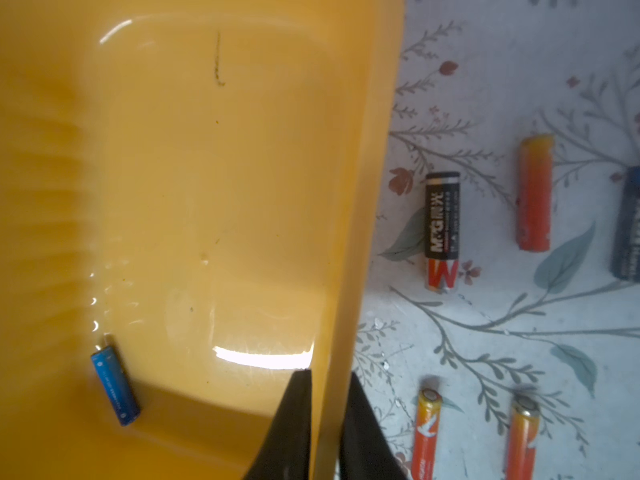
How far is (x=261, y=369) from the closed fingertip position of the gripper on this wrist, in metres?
0.065

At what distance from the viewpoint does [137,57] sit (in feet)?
0.442

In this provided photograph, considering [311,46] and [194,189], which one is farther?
[194,189]

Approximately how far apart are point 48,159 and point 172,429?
0.154m

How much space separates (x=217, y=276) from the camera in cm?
14.5

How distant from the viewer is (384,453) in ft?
0.199

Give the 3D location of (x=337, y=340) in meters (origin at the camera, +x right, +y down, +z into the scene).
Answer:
(0.004, 0.023, 0.067)

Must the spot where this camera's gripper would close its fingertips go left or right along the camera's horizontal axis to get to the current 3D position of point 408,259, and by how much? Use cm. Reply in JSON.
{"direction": "right", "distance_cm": 4.0}

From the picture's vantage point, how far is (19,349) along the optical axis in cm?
13.7

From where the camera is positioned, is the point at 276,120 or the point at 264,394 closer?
the point at 276,120

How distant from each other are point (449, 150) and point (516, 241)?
0.048 m

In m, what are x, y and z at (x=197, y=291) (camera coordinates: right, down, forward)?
(-0.067, 0.026, 0.148)

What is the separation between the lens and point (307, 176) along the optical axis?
128mm

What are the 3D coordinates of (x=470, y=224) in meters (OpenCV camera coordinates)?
(0.068, -0.007, 0.120)

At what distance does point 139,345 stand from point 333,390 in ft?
0.480

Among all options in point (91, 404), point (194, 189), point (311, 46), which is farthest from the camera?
point (91, 404)

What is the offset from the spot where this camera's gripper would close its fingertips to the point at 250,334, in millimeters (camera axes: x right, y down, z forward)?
(-39, -1, 50)

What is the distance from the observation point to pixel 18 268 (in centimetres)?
13.1

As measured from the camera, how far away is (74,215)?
148 mm

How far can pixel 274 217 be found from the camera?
0.134 metres

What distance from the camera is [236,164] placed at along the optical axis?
134mm

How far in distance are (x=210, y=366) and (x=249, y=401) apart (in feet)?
0.094

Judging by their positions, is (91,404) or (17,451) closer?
(17,451)

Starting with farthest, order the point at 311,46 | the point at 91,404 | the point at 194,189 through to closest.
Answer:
the point at 91,404 → the point at 194,189 → the point at 311,46

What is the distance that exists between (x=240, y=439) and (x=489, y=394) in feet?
0.447

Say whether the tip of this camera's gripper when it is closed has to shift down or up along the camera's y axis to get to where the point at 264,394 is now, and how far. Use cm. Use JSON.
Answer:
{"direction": "down", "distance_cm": 3.0}

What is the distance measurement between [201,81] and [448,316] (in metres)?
0.160
